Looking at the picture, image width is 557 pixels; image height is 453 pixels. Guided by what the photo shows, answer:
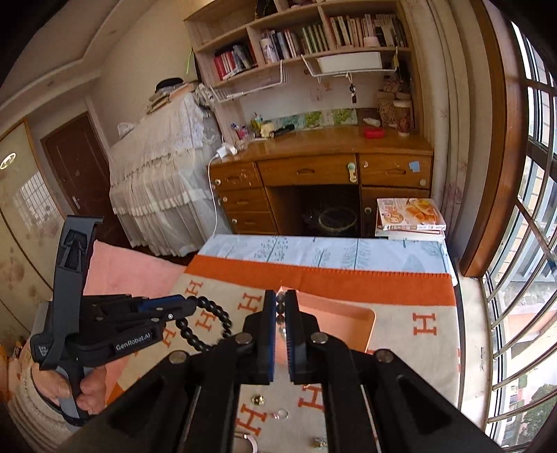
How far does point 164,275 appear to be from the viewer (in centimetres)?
79.5

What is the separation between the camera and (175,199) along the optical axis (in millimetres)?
1281

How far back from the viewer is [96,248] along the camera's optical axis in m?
1.29

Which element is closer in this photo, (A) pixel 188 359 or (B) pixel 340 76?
(A) pixel 188 359

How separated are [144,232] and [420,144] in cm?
210.4

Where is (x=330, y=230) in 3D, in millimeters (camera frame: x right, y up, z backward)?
(291, 54, -1196)

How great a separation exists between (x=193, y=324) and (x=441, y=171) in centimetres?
100.5

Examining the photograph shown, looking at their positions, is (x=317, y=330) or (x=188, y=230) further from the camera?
(x=188, y=230)

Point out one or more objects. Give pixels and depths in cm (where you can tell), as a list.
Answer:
- bracelet (205,324)
- ring (281,414)
- gold brooch (257,400): 26.9 cm
- pearl necklace (280,310)

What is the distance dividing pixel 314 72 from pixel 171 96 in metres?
0.95

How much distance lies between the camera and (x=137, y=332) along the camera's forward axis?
11.7cm

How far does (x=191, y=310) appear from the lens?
211 mm

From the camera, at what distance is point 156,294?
712 mm

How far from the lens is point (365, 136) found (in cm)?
86.3

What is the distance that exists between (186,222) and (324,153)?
104.7 cm

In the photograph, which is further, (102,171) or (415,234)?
(102,171)

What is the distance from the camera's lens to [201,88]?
38.44 inches

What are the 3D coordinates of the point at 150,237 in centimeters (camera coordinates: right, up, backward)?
(-116.9, 2.2, -168.6)
